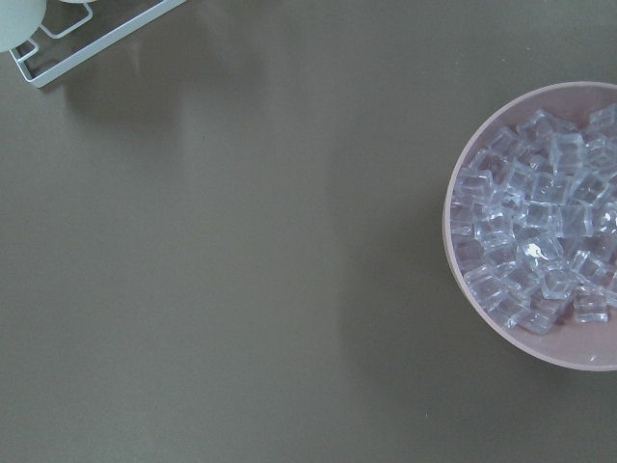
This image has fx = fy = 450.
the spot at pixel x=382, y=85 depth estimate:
414 millimeters
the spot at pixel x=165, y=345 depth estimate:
402 millimeters
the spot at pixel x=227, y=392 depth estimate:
396 millimeters
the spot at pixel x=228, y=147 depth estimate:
415 millimeters
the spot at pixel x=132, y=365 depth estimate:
401 millimeters
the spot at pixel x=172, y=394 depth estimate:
398 millimeters
